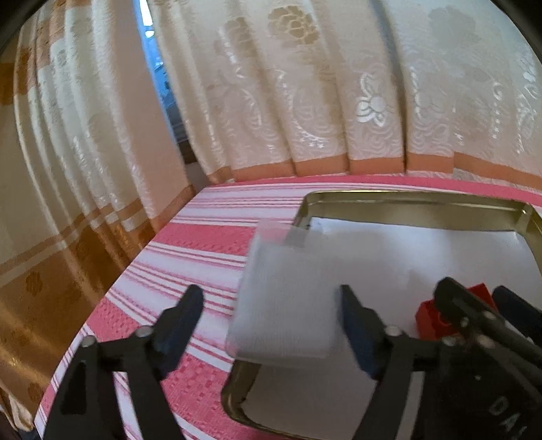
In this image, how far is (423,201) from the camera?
0.173 metres

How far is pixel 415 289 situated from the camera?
137 mm

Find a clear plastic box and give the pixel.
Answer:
[285,301]

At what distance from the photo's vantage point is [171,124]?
387 millimetres

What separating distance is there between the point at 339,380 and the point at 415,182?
298mm

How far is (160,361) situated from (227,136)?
364mm

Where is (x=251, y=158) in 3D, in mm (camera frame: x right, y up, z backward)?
(-36, 112, -377)

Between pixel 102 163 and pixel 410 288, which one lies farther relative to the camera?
pixel 102 163

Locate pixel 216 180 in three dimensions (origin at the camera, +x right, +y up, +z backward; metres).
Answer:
(-0.115, 0.084, -0.439)

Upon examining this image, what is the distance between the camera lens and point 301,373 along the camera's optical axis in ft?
0.363

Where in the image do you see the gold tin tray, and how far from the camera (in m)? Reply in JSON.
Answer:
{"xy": [415, 199], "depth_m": 0.176}

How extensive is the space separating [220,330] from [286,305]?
9.7cm

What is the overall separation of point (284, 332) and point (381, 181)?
11.41 inches

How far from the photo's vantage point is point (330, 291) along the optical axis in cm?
10.3

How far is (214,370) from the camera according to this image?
0.128 m

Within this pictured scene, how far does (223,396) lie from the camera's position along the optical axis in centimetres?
7.2

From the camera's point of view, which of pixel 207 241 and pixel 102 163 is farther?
pixel 102 163

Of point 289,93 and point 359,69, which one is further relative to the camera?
point 289,93

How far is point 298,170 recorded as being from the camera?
364 mm
